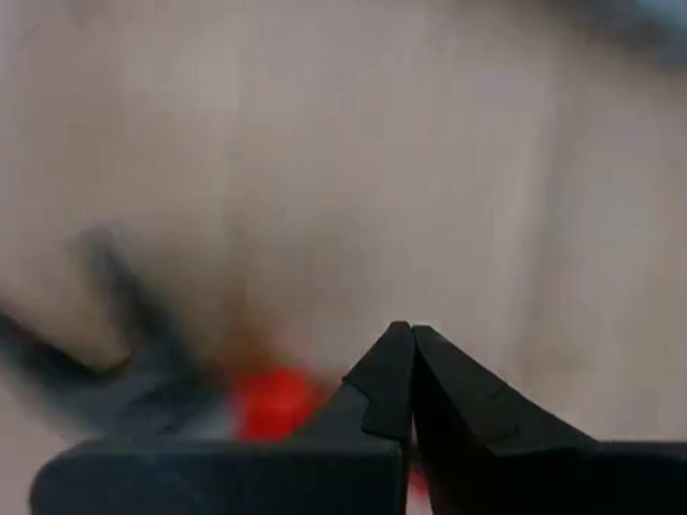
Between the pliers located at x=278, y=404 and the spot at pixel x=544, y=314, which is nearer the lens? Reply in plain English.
In the comparison between the spot at pixel x=544, y=314 and the pliers located at x=278, y=404, the closer to the camera is the pliers located at x=278, y=404.

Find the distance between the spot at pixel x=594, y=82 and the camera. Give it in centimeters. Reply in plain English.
Looking through the camera, the spot at pixel x=594, y=82 is about 14 centimeters away.

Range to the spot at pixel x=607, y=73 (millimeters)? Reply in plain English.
The distance from the camera to the spot at pixel x=607, y=73 is 138 millimeters.

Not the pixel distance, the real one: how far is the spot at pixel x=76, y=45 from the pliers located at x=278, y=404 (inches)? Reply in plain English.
A straight line from the spot at pixel x=76, y=45 to the pliers located at x=278, y=404 would be 4 inches long.

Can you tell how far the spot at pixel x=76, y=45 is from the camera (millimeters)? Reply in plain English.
The range from the camera to the spot at pixel x=76, y=45 is 93 millimeters.

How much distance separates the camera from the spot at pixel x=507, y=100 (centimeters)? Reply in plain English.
The depth of the spot at pixel x=507, y=100 is 13 centimeters.

